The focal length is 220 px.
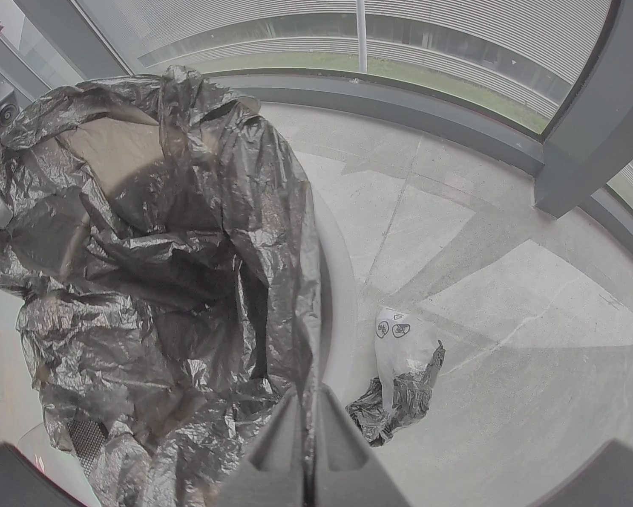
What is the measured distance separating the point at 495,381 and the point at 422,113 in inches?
19.99

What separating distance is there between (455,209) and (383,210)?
0.457ft

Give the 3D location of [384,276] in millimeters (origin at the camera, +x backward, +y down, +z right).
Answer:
(-337, 36, 107)

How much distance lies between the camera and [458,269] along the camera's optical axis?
0.325 meters

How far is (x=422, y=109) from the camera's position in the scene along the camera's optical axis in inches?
15.42

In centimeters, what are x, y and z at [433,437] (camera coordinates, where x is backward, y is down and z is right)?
(-24.3, 27.0, 18.1)

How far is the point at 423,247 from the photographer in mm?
349

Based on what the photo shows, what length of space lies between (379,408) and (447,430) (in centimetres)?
13.9

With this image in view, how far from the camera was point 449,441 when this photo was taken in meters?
0.235

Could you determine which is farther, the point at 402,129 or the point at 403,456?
the point at 402,129

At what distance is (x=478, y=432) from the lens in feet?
0.754

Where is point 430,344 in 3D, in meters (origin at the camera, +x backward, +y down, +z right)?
(-0.221, 0.101, 0.131)

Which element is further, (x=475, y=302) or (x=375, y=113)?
(x=375, y=113)

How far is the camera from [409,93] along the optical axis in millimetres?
409

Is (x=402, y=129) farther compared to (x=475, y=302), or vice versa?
(x=402, y=129)

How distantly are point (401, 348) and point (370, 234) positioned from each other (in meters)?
0.197

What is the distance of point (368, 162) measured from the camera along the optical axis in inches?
16.58

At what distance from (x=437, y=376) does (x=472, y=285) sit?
15.2 cm

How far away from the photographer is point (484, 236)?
1.119ft

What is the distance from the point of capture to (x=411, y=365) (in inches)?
8.54

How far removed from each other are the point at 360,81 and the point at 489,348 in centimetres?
59.2
